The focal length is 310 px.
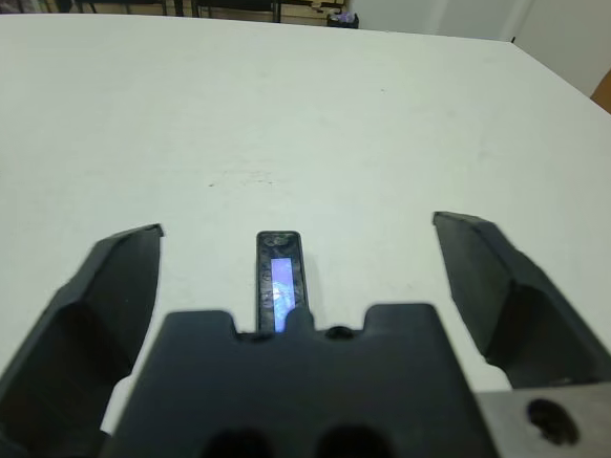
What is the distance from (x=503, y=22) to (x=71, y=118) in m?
2.600

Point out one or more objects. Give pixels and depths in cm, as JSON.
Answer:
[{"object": "bright bluish-purple strip", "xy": [282, 280], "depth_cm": 16.3}]

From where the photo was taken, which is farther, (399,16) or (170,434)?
(399,16)

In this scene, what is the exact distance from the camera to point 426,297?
0.189 meters

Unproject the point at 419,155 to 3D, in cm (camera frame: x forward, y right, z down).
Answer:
(29.1, 10.6, -6.8)

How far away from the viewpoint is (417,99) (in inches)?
14.57

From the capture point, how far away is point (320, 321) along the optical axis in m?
0.171

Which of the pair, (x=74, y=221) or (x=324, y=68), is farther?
(x=324, y=68)

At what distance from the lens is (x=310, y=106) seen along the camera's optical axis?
33.3 cm

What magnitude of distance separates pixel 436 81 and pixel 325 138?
22.0cm

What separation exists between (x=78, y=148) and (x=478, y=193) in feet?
1.080

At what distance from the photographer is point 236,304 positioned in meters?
0.173

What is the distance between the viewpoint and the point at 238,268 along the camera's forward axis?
0.189m

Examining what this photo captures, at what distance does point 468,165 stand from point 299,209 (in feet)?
0.564

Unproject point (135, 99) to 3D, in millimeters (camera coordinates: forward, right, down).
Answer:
(310, -167, -128)

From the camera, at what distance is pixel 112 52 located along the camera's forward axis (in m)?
0.381

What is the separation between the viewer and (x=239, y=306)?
172mm

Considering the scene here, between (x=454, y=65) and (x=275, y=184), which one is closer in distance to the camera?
(x=275, y=184)
